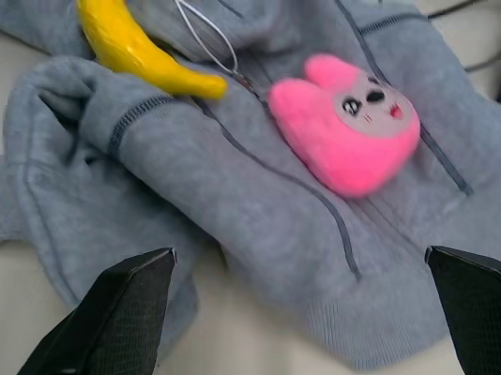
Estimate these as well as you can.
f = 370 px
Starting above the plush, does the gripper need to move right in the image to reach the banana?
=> No.
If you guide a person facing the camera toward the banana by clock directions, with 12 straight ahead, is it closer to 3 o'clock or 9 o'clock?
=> 3 o'clock.
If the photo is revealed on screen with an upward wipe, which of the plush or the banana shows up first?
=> The plush.
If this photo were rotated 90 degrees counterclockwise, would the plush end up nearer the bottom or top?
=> Top.
